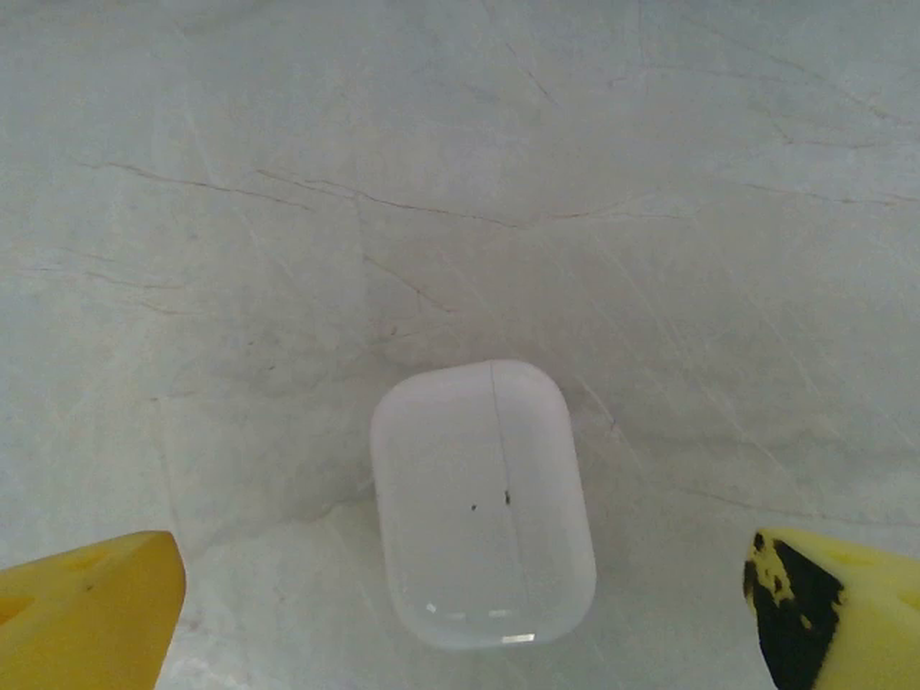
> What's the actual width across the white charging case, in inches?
1.7
